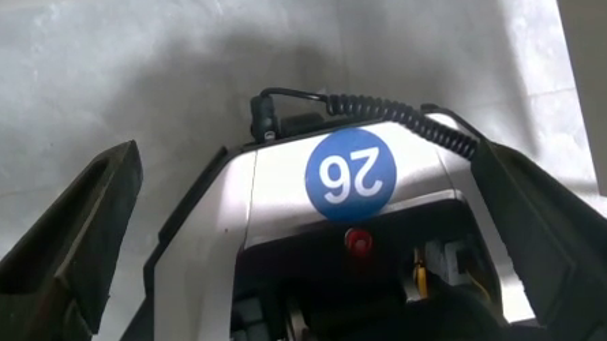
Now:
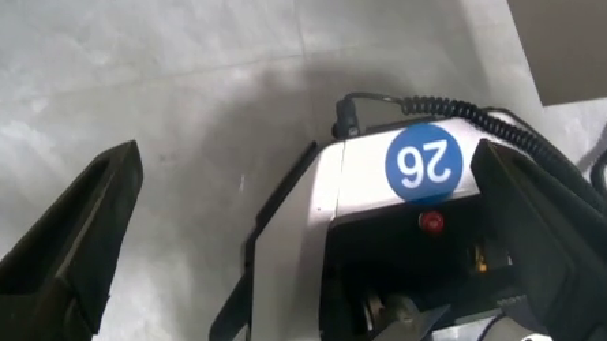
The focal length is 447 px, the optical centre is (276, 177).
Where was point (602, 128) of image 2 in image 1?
out of view
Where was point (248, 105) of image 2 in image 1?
hidden
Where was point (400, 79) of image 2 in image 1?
hidden
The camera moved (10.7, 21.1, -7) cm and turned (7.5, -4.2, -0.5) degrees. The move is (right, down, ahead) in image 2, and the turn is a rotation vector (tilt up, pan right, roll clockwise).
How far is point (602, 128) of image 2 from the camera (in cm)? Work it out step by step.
Match in image 1: out of view, so can't triangulate
Estimated depth ~ 83.7 cm
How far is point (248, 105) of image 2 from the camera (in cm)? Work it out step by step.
Match in image 1: hidden, so can't triangulate
Estimated depth ~ 73.6 cm
